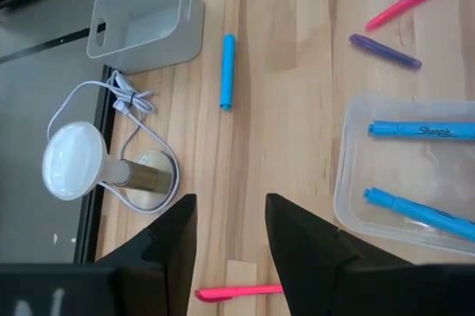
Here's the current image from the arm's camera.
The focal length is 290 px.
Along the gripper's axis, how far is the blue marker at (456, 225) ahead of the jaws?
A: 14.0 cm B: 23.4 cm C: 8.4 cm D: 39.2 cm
A
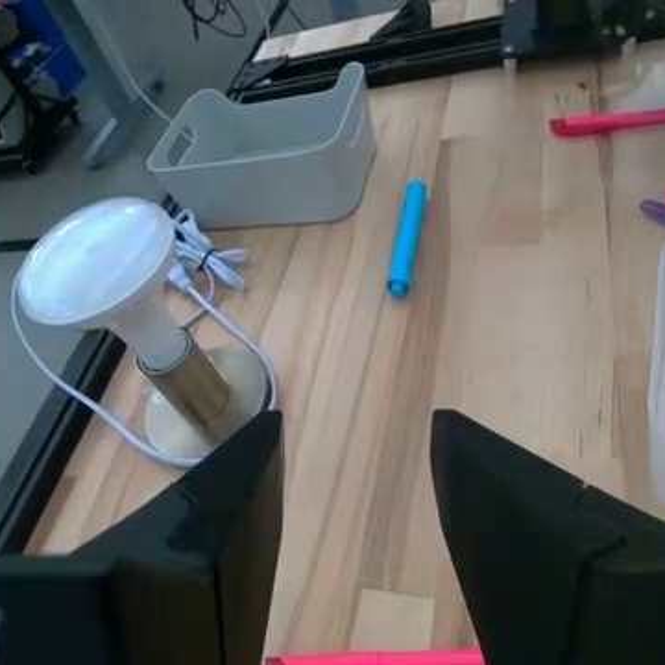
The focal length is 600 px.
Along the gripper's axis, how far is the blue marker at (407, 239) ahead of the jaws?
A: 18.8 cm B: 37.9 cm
B
